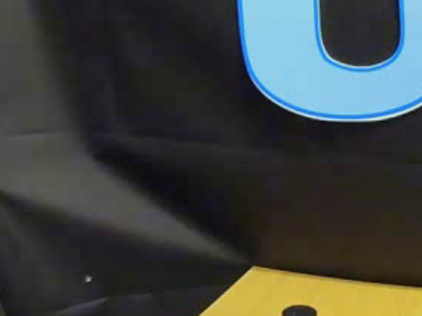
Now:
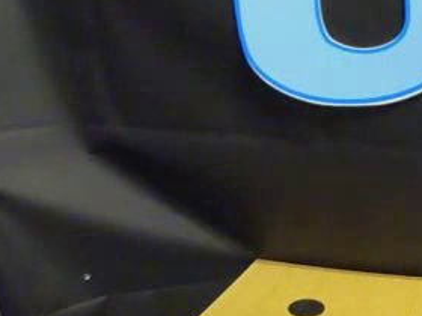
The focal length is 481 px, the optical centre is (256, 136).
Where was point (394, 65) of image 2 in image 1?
[388, 83]
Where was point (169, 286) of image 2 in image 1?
[167, 290]
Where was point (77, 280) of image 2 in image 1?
[79, 282]
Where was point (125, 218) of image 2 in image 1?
[127, 223]
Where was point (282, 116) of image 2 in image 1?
[282, 129]
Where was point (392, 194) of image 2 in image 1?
[384, 206]
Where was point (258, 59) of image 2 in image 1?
[260, 75]
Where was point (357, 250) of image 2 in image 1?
[350, 259]
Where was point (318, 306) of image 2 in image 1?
[311, 311]
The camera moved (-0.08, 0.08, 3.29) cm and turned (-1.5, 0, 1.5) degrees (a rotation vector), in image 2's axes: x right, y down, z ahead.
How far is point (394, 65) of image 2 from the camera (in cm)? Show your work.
Same point in image 1: (388, 83)
Lens distortion: too large to triangulate
Estimated depth ≈ 56.6 cm
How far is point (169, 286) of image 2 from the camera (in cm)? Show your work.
Same point in image 1: (167, 290)
Lens distortion: too large to triangulate
Estimated depth ≈ 81.2 cm
